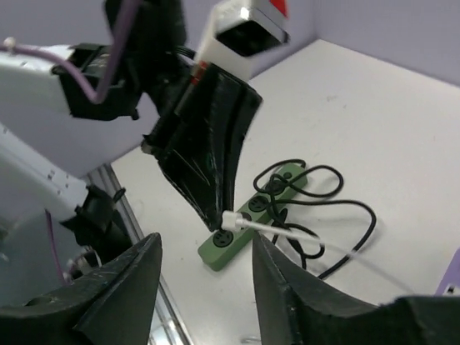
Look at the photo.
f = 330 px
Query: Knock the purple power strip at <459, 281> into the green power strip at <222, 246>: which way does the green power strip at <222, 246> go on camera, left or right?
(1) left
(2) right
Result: (1) left
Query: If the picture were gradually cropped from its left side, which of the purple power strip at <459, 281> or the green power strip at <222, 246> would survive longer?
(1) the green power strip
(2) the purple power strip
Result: (2) the purple power strip
